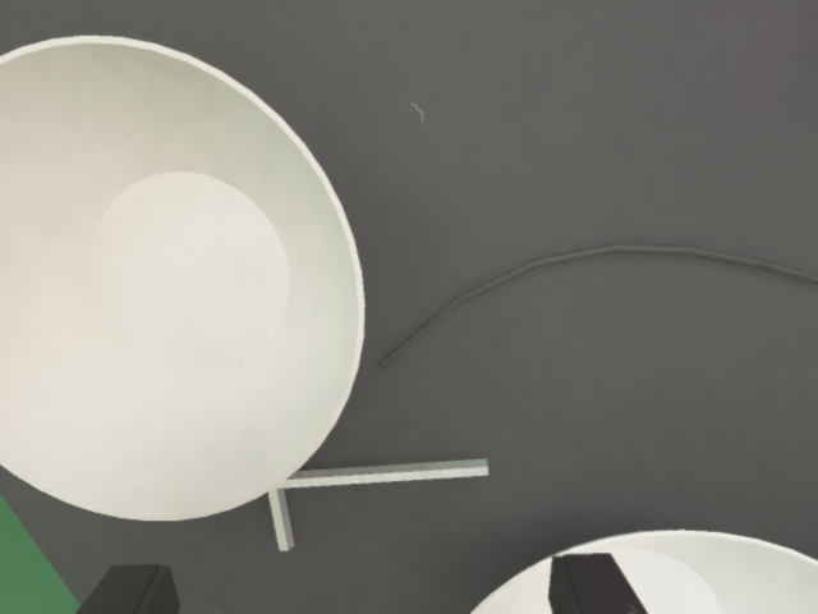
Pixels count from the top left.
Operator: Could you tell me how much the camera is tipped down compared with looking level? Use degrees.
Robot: 76
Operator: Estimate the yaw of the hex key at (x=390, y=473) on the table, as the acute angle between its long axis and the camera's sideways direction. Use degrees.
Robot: 7
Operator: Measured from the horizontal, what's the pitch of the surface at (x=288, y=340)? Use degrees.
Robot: 49
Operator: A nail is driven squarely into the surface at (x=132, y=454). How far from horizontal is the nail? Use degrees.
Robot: 37
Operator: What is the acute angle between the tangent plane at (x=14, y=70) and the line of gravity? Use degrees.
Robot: 27
